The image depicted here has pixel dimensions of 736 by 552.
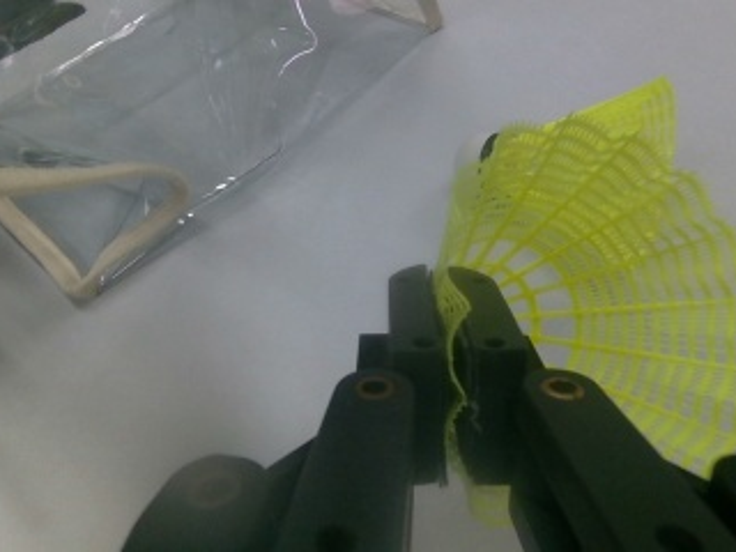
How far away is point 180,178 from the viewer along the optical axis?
222mm

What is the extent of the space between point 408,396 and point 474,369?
1.4cm

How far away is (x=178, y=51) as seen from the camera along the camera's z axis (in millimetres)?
331

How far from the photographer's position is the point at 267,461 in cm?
17.3

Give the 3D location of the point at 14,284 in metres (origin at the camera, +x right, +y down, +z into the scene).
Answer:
(-0.168, 0.004, 0.244)

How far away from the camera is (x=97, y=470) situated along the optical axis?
0.184 m

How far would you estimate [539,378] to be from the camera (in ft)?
0.243

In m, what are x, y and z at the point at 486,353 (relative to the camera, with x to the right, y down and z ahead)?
(0.019, 0.012, 0.079)

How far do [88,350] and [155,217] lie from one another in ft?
0.211

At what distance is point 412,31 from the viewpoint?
0.293 metres

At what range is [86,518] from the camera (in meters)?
0.175

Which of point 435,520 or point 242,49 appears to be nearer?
point 435,520

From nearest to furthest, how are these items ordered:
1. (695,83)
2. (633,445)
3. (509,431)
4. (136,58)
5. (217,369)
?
(633,445), (509,431), (217,369), (695,83), (136,58)

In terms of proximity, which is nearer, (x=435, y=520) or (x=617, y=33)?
(x=435, y=520)

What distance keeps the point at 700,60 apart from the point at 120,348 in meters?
0.299

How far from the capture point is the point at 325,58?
0.966ft

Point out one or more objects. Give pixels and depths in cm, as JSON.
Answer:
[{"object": "bag", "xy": [192, 79], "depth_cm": 31.0}, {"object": "yellow shuttlecock", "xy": [606, 302], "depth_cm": 16.4}]

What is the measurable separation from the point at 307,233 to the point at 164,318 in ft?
0.231
